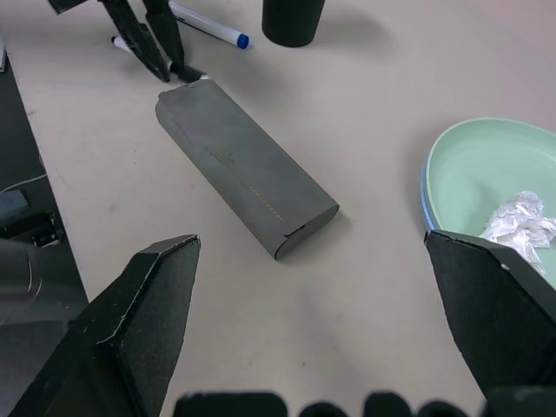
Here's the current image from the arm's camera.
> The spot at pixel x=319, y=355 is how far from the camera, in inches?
7.6 inches.
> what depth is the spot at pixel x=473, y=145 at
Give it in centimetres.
29.2 centimetres.
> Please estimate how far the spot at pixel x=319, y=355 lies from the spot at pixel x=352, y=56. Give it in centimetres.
29.2 centimetres.
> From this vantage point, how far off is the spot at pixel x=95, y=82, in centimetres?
27.6 centimetres.
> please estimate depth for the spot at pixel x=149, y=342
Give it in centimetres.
6.9 centimetres.
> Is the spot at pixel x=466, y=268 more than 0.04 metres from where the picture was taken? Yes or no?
Yes.
